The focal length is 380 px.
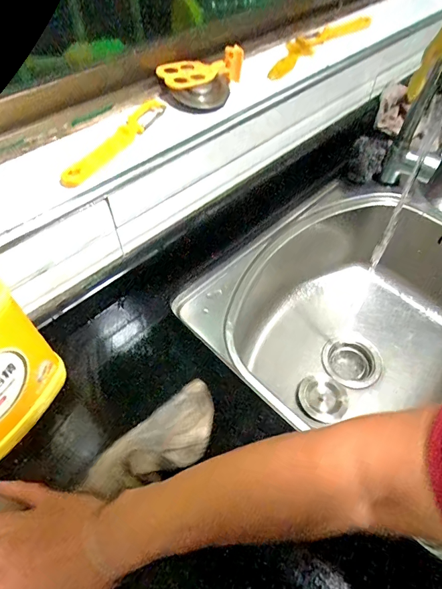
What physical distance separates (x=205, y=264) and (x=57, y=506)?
0.346 metres

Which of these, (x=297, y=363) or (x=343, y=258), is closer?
(x=297, y=363)

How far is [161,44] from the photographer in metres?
0.626

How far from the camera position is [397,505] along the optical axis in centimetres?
23.8

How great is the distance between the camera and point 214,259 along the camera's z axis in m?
0.568

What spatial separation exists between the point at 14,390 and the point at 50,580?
0.156 m

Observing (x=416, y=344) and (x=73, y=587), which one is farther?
(x=416, y=344)

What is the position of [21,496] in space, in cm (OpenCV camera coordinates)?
(-18.8, 19.1, 35.6)

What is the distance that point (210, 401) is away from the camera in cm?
42.0

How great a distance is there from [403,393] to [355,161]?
42.5 centimetres

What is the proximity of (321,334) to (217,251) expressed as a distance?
30.2cm

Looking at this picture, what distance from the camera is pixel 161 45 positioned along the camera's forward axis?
2.051ft

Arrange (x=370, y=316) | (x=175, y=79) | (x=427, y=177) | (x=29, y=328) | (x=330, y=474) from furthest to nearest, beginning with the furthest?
(x=370, y=316) → (x=427, y=177) → (x=175, y=79) → (x=29, y=328) → (x=330, y=474)

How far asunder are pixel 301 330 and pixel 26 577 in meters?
0.561

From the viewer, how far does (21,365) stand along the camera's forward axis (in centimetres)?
34.4

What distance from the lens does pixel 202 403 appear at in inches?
16.50

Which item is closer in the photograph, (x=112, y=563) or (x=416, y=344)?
(x=112, y=563)

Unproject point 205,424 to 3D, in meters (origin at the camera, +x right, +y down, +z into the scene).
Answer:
(-0.017, 0.140, 0.405)

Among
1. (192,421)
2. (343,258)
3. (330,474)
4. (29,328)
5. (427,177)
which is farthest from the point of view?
(343,258)

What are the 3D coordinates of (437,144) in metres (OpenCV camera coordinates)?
(0.421, -0.292, 0.730)

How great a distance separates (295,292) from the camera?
770 mm

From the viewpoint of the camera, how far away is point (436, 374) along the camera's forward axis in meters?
0.679

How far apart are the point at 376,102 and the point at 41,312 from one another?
698 millimetres
